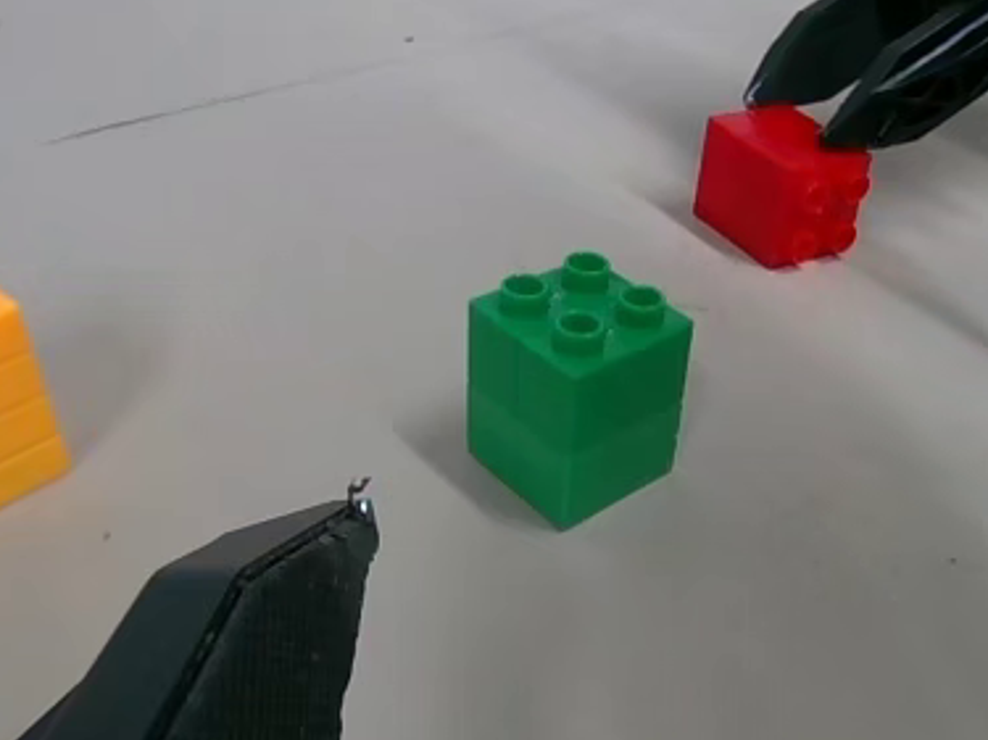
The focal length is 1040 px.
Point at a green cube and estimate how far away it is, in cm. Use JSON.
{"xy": [575, 393], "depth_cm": 18.2}
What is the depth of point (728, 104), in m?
0.39
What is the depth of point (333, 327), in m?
0.24
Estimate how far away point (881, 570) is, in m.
0.20
